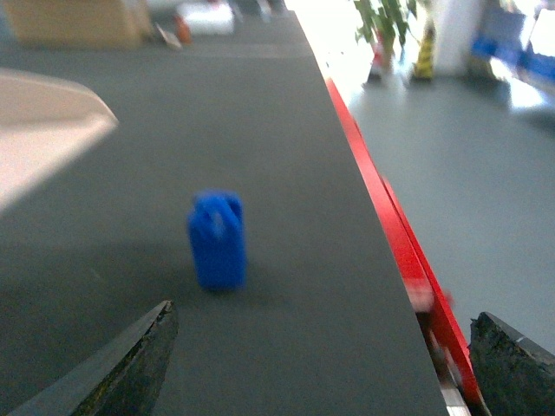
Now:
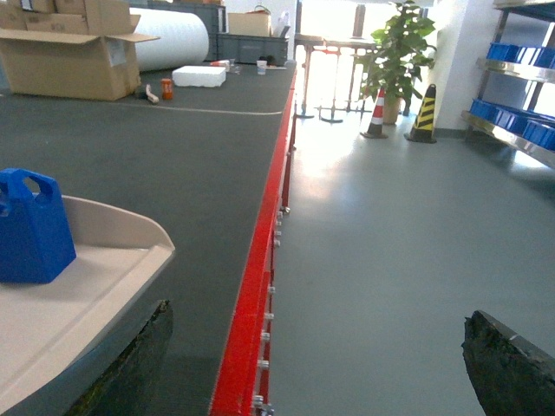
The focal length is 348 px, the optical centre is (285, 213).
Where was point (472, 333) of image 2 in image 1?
on the gripper
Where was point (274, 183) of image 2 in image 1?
[342, 111]
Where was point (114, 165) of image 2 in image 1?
[172, 105]
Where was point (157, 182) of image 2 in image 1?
[226, 117]
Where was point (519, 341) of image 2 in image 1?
on the gripper
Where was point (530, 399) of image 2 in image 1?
on the gripper
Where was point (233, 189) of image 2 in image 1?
[306, 118]
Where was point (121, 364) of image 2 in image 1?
on the gripper
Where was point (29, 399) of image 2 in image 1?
on the gripper
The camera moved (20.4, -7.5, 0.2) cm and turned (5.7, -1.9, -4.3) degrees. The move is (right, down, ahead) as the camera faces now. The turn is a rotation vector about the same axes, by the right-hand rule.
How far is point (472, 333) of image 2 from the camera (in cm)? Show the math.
Same point in image 1: it moves with the camera, so can't triangulate
Estimated depth: about 9.6 cm
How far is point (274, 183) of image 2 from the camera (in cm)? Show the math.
Same point in image 1: (342, 111)
Lens distortion: small
With the camera's turn undone = (342, 111) rotated by (-5.7, 1.9, 4.3) degrees = (359, 152)
Disparity in x = 359 - 274 = 85 px
Pixels from centre = 359 - 285 = 74 px
Depth = (focal length * move right - pixels from centre * move ahead) / disparity = (348 * 20.4 - 74 * 0.2) / 85 = (7099.2 - 14.8) / 85 = 7084.4 / 85 = 83.3 cm
